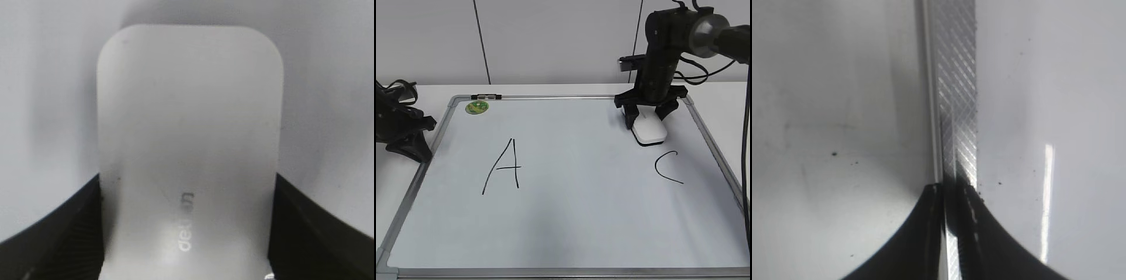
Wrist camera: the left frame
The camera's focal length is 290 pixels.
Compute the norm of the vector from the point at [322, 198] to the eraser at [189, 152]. 85 mm
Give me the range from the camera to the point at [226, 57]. 93 mm
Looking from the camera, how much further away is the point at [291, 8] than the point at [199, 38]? 28 mm
